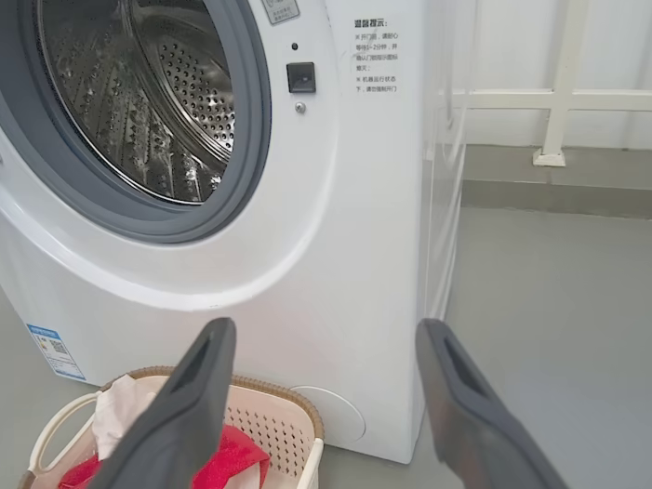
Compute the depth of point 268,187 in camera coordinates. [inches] 15.8in
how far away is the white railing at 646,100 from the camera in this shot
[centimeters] 95.9cm
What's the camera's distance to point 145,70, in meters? 0.690m
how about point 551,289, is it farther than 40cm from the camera yes
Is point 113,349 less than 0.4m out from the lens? no
